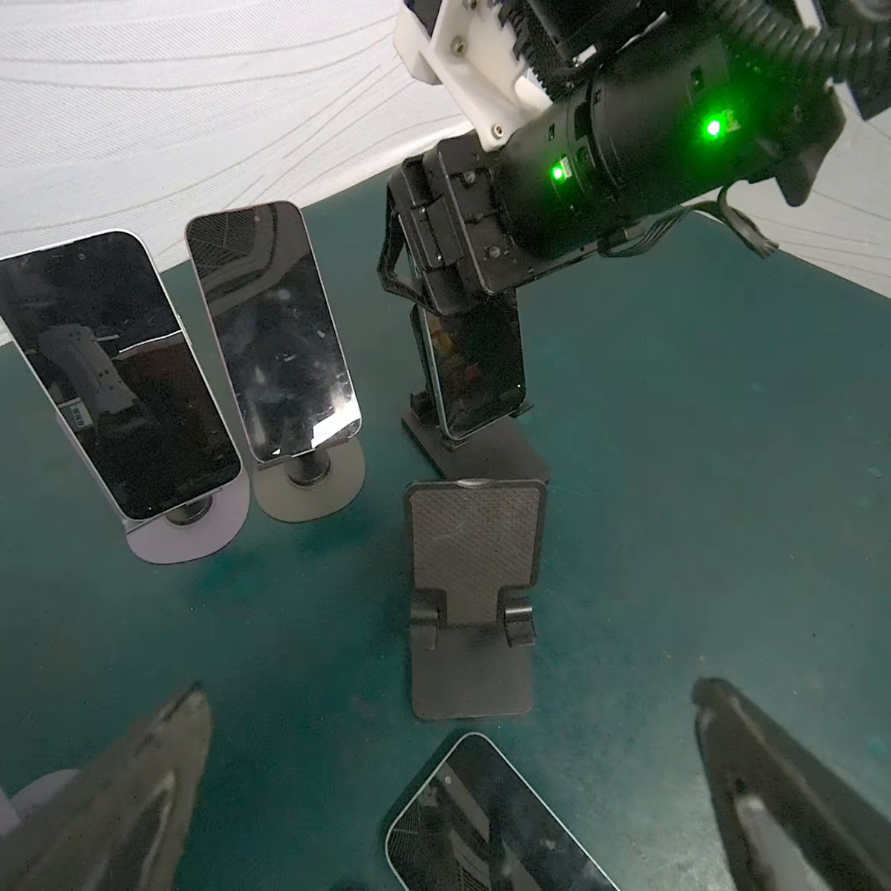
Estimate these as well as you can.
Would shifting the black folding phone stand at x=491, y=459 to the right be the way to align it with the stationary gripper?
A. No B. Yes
A.
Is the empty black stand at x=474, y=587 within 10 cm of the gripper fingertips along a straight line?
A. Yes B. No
B.
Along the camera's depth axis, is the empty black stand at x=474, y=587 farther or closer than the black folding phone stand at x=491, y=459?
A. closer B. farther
A.
